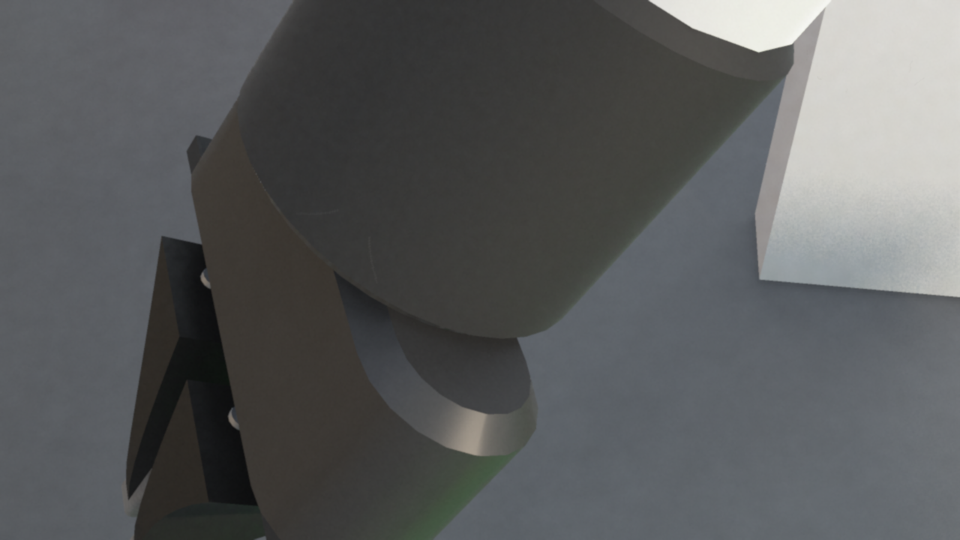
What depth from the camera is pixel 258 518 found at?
246 millimetres

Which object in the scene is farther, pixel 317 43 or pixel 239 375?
pixel 239 375

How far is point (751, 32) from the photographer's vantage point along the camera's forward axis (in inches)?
6.70

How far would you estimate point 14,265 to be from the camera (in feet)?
6.546

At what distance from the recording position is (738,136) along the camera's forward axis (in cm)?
225.0

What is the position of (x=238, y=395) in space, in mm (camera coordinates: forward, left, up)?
(220, 42, -22)

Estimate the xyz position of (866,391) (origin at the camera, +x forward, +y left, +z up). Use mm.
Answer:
(1835, -566, -179)

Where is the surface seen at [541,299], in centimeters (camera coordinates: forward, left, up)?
(19.7, -1.0, -0.5)

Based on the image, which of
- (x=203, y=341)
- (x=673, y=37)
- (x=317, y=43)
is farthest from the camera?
(x=203, y=341)

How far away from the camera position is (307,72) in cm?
18.5

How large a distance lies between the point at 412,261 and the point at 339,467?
3.5 centimetres

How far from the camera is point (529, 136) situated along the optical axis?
17.2 cm

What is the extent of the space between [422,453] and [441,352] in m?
0.016

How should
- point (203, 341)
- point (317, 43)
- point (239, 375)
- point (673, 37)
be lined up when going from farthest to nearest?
point (203, 341) → point (239, 375) → point (317, 43) → point (673, 37)

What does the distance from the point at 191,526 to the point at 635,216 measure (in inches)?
4.64

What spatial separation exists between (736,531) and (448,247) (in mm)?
1557

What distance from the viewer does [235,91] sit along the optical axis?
2324 millimetres

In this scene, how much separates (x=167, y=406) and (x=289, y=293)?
0.058 metres

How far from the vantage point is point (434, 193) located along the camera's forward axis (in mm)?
179

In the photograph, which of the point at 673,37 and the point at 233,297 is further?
the point at 233,297

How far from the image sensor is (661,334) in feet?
6.266

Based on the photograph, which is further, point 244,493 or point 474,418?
point 244,493
